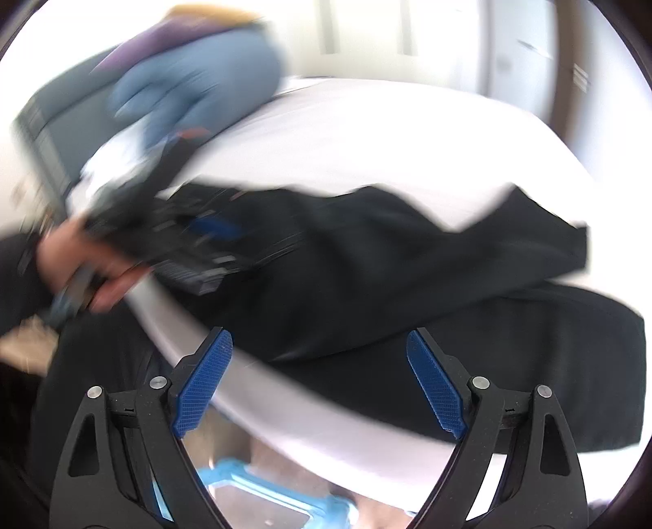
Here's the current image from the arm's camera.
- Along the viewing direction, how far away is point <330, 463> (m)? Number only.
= 0.165
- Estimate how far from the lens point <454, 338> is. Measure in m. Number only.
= 0.222
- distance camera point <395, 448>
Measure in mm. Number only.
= 164
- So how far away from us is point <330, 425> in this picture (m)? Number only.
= 0.186
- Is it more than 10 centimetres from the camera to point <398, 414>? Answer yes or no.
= yes
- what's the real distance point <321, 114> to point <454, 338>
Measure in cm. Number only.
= 81.8
